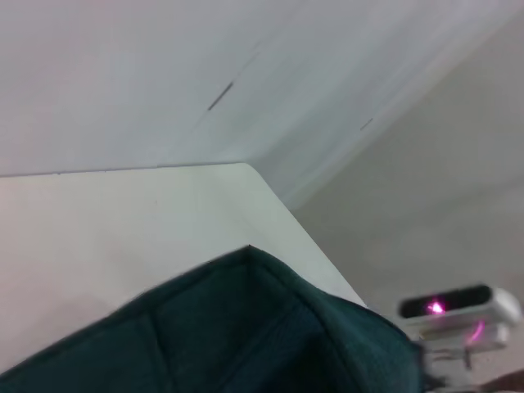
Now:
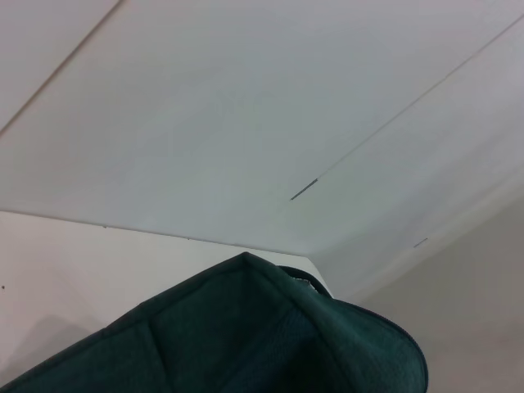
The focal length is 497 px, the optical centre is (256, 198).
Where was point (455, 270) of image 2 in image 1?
[403, 145]
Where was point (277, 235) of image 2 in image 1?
[204, 148]
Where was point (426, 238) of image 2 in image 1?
[369, 119]
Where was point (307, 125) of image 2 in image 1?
[201, 26]
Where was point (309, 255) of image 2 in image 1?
[246, 160]
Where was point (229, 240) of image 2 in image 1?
[150, 162]
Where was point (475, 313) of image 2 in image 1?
[424, 184]
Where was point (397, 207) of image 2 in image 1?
[331, 95]
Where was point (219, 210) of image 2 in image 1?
[125, 135]
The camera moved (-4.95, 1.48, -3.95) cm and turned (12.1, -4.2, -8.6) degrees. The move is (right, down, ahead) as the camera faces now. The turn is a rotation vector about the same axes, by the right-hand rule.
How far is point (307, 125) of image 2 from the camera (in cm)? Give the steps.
Match in image 1: (201, 26)
Lens distortion: small
Corrected for the turn = (201, 26) rotated by (-12.1, 4.2, 8.6) degrees = (257, 134)
Shift in x = 257 - 307 = -50 px
Pixels from centre = 257 - 256 = 1 px
Depth = (focal length * move right - pixels from centre * move ahead) / shift = (497 * (-4.95) - 1 * (-3.95)) / (-50) = (-2460.15 - (-3.95)) / (-50) = -2456.2 / (-50) = 49.1 cm
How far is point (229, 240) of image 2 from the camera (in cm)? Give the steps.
Match in image 1: (150, 162)
Lens distortion: small
Corrected for the turn = (150, 162) rotated by (-12.1, 4.2, 8.6) degrees = (186, 254)
Shift in x = 186 - 229 = -43 px
Pixels from centre = 186 - 256 = -70 px
Depth = (focal length * move right - pixels from centre * move ahead) / shift = (497 * (-4.95) - (-70) * (-3.95)) / (-43) = (-2460.15 - 276.5) / (-43) = -2736.65 / (-43) = 63.6 cm
